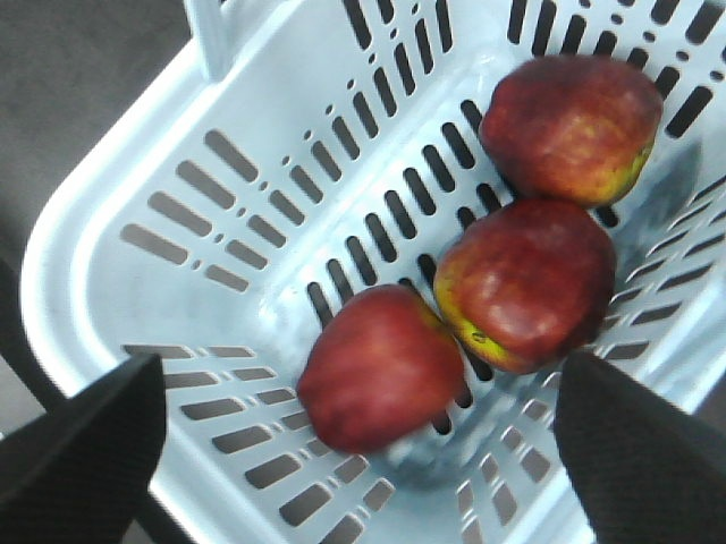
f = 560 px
Prompt: wrist view, how much up or down to line the jaws with the handle @ 212,27, in centimetres?
Response: For the arm to point straight at the handle @ 212,27, its up/down shift in the gripper's own frame is 7.4 cm up.

Prompt: Find the left/right offset of the handle @ 212,27 relative to the tips of the gripper. I need it in centimetres.
Response: Compared with the fingertips, the handle @ 212,27 sits off to the side by 5.0 cm left.

Prompt: The basket: how far above or below the gripper axis, as the wrist camera sees it, in centimetres?
Response: For the arm to point straight at the basket, its up/down shift in the gripper's own frame is 1.2 cm up.

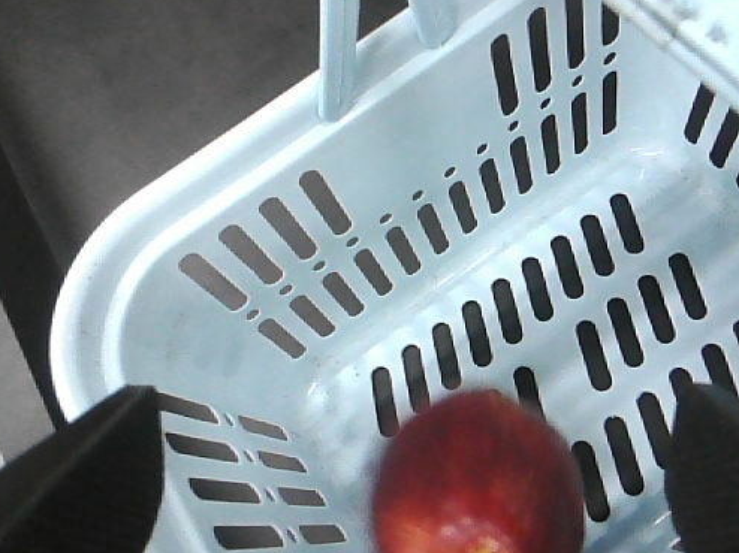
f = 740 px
Prompt: Find the left/right offset of the basket relative to the tips of the gripper. I need it in centimetres.
Response: Compared with the fingertips, the basket sits off to the side by 7.7 cm right.

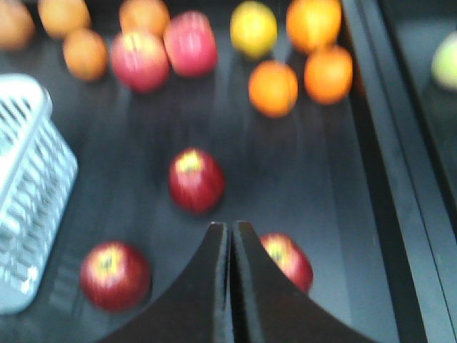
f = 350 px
Prompt: Find the left/right offset of the orange @ 273,82 relative to the tips of the gripper. I need it in centimetres.
Response: Compared with the fingertips, the orange @ 273,82 sits off to the side by 6.8 cm right.

